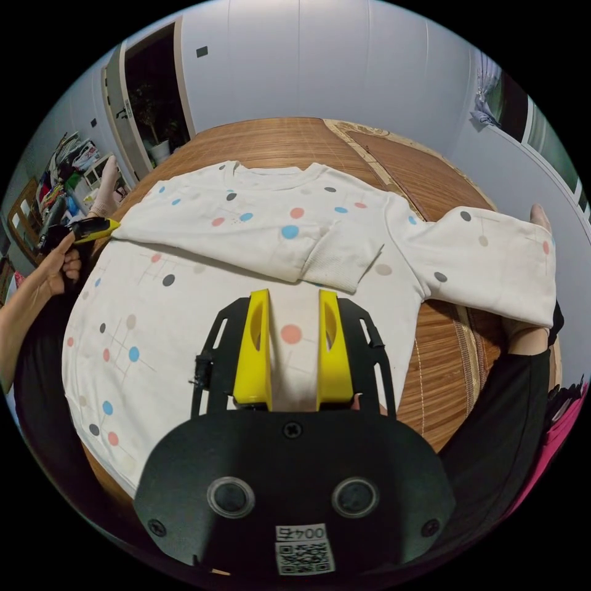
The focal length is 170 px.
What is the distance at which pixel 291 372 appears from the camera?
15.1 cm

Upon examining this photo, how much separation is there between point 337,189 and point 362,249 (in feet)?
0.567

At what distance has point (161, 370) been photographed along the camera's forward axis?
144 mm

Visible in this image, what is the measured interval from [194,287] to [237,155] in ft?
1.567

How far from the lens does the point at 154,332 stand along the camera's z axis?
16.2cm

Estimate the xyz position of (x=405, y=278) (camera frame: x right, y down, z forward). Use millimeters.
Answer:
(131, -26, 184)

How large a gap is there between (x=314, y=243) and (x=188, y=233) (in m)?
0.196

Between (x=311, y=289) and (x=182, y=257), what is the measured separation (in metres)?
0.188

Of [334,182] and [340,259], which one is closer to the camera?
[340,259]

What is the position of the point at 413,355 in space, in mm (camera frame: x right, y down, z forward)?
(130, 61, 160)

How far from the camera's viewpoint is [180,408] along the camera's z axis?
129 mm

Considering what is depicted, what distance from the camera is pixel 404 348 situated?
153mm

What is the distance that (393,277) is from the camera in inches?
7.36

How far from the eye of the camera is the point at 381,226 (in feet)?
0.759

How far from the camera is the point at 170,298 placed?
18.2cm

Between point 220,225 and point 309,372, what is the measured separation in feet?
0.772

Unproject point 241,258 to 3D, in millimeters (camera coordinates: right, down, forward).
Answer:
(-66, -50, 194)

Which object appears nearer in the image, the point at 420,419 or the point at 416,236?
the point at 420,419

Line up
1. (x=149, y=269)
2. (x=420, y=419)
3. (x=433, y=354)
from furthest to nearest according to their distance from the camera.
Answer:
(x=149, y=269) → (x=433, y=354) → (x=420, y=419)

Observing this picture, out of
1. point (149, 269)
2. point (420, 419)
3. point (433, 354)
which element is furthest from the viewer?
point (149, 269)

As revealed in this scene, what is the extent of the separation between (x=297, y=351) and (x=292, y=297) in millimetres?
57

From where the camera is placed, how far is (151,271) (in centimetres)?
20.0

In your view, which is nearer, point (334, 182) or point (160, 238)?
point (160, 238)
